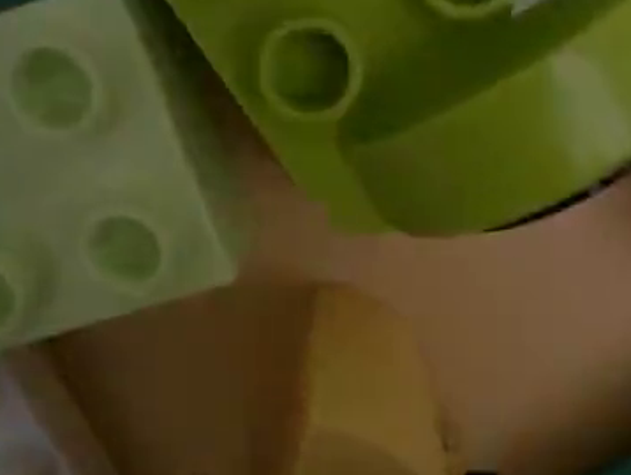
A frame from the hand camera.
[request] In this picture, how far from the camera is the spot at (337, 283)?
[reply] In this image, the depth of the spot at (337, 283) is roughly 9.2 cm.
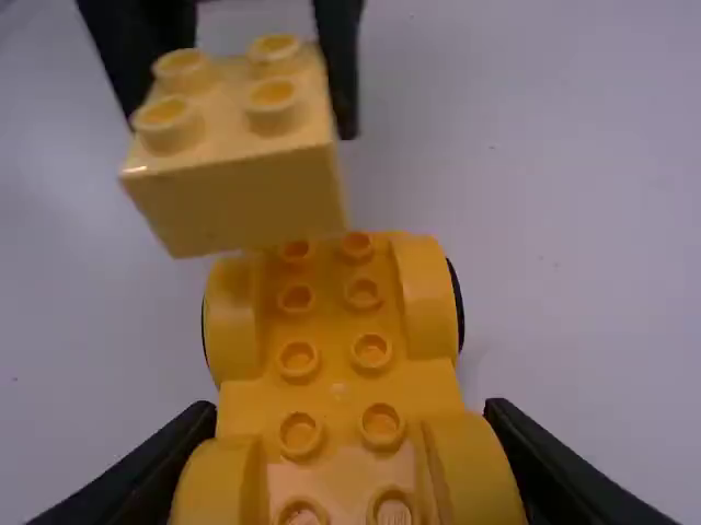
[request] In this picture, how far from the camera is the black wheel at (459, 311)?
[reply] In this image, the depth of the black wheel at (459, 311) is roughly 10.1 cm.
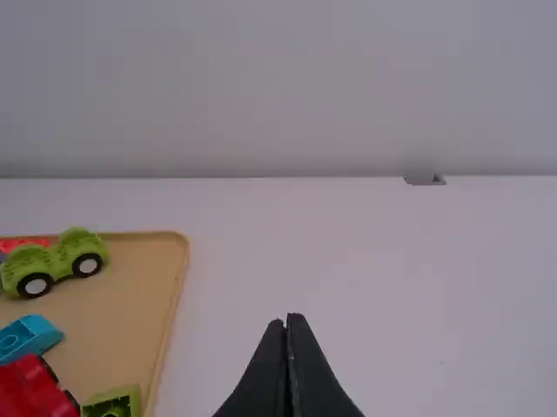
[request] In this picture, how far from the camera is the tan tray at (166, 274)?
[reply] In this image, the depth of the tan tray at (166, 274) is roughly 37.0 cm.
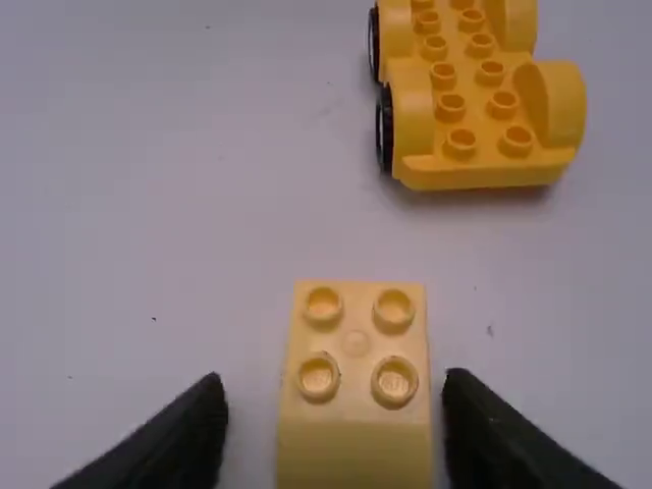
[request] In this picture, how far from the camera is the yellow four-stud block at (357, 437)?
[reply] In this image, the depth of the yellow four-stud block at (357, 437) is roughly 7.9 cm.
